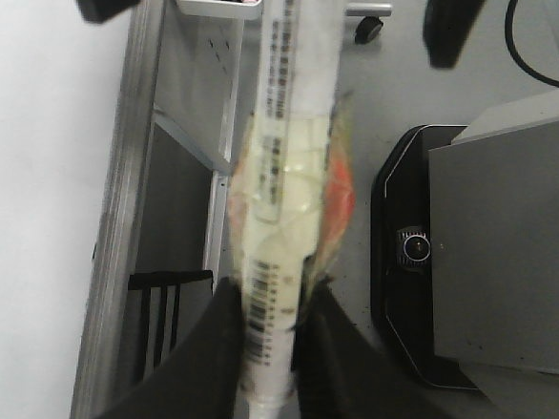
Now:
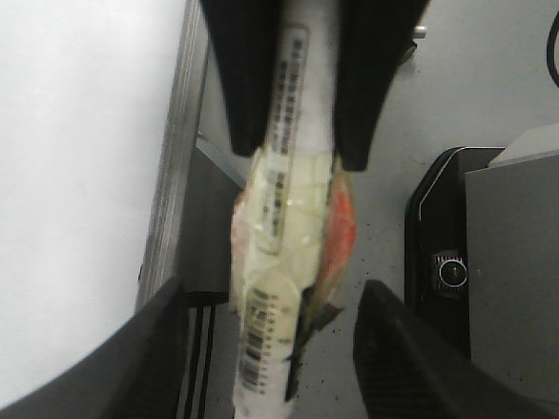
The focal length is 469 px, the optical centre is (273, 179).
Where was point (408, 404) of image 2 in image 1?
on the gripper
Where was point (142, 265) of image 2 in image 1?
[96, 244]
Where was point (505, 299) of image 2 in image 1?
[465, 272]
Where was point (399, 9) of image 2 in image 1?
moved
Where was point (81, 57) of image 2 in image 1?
[23, 23]
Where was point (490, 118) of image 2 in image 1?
[454, 97]
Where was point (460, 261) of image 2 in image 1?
[423, 236]
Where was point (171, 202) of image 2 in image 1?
[126, 178]
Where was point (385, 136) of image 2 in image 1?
[352, 115]
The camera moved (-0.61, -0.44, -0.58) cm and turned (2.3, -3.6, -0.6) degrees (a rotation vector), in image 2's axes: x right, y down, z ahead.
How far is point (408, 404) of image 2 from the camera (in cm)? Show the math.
Match in image 1: it moves with the camera, so can't triangulate
Depth ~ 7.8 cm
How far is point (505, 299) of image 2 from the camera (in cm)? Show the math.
Match in image 1: (465, 272)
Lens distortion: small
Corrected for the turn = (465, 272) rotated by (-2.3, 3.6, 0.6) degrees = (501, 297)
Shift in x = 501 - 505 = -4 px, too small to triangulate
Depth ~ 69.7 cm
